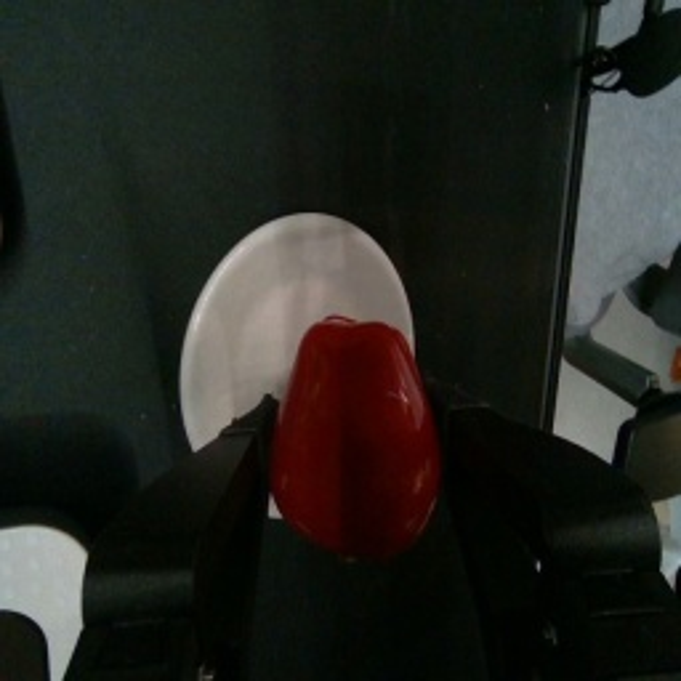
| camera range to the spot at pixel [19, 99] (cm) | 13.6 |
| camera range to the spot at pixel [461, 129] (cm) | 20.2 |
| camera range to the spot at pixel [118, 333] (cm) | 16.4 |
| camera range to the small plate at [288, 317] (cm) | 17.8 |
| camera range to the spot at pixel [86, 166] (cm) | 14.7 |
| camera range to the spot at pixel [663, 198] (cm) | 50.9 |
